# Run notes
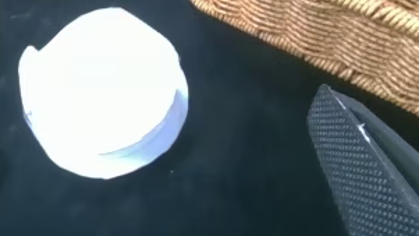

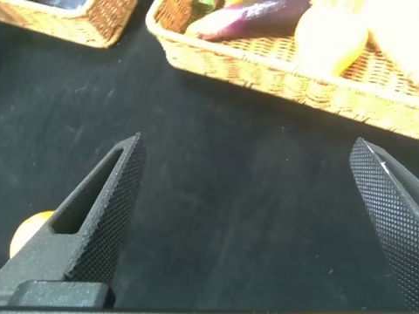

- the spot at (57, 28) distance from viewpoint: 42.7 centimetres
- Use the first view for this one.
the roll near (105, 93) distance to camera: 26.4 centimetres
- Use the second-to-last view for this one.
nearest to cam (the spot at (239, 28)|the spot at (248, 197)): the spot at (248, 197)
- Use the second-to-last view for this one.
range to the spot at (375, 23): 24.4 centimetres
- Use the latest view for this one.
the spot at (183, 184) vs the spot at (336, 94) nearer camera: the spot at (336, 94)
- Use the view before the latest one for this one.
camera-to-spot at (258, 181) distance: 27.0 centimetres
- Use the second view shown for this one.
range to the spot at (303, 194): 30.5 centimetres
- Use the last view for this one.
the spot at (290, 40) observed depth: 35.4 centimetres
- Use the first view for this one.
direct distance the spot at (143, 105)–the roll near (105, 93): 2.6 centimetres
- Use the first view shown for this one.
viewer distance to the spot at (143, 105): 25.9 centimetres
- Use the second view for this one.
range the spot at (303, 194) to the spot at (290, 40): 19.5 centimetres
